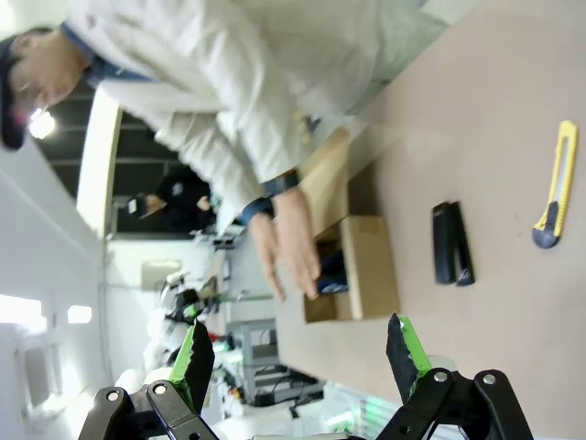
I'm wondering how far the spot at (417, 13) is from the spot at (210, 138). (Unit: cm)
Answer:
Approx. 54.5 cm
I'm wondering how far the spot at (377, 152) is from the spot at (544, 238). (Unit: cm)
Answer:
Approx. 38.5 cm
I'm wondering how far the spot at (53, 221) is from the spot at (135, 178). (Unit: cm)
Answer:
Approx. 361.1 cm
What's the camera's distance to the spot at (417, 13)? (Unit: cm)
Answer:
Approx. 57.4 cm
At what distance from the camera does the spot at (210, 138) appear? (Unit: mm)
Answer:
Approx. 723 mm
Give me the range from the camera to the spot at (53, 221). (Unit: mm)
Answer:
Approx. 3090 mm
